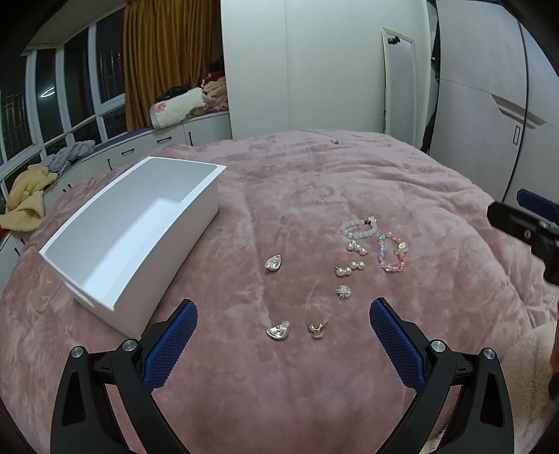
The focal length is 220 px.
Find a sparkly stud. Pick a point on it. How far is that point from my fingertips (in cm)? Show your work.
Where the fingertips would meet: pixel (281, 297), depth ~ 13.1 cm
Sparkly stud: pixel (278, 333), depth ~ 23.2 cm
Forward = object depth - fingertip depth = 23.2 - 13.1 = 10.1 cm
Right of the fingertips ~ -0.3 cm
Down from the fingertips ~ 7.2 cm
Distance = sqrt(forward**2 + right**2 + down**2) = sqrt(10.1**2 + (-0.3)**2 + 7.2**2) = 12.4 cm
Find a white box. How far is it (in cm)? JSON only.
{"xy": [119, 253], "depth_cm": 29.4}
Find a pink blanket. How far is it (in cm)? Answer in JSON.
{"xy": [239, 391], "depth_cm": 17.5}
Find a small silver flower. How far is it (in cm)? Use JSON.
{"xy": [344, 292], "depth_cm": 27.4}
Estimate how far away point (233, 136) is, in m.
1.239
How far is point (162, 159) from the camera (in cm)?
34.9
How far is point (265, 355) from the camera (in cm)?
21.0
